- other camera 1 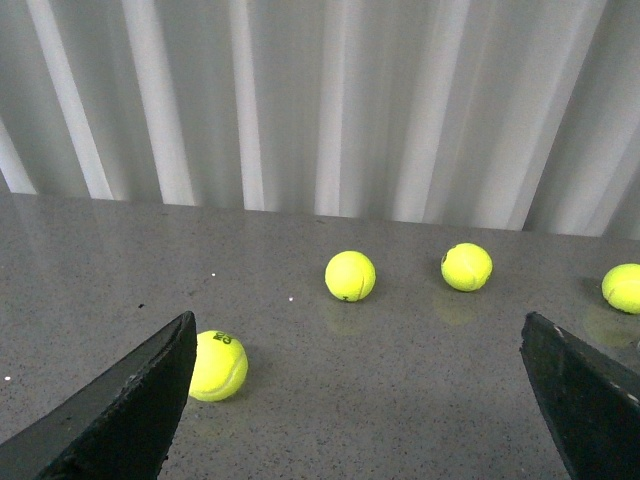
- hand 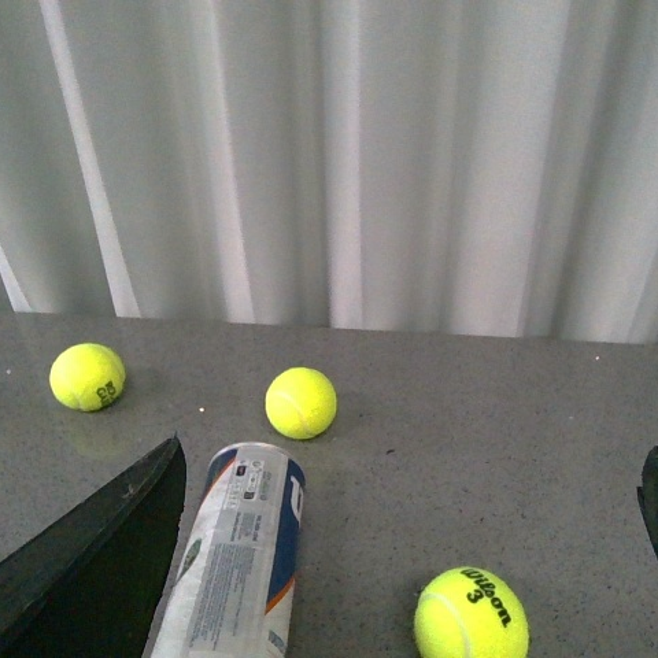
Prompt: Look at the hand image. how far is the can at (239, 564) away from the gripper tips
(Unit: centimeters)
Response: 27.1 centimeters

